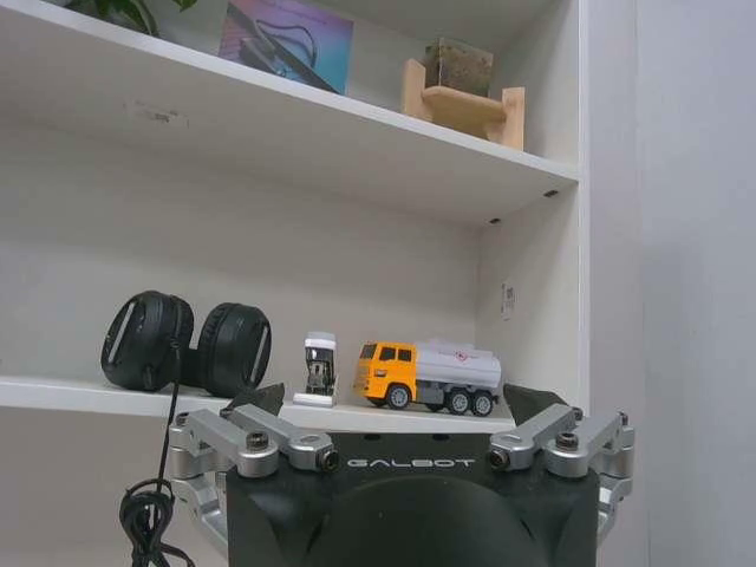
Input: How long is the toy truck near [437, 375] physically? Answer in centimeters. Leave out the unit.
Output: 19.9
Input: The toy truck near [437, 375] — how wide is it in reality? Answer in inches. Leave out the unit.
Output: 3.2
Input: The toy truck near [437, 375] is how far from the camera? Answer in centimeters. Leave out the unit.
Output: 61.3
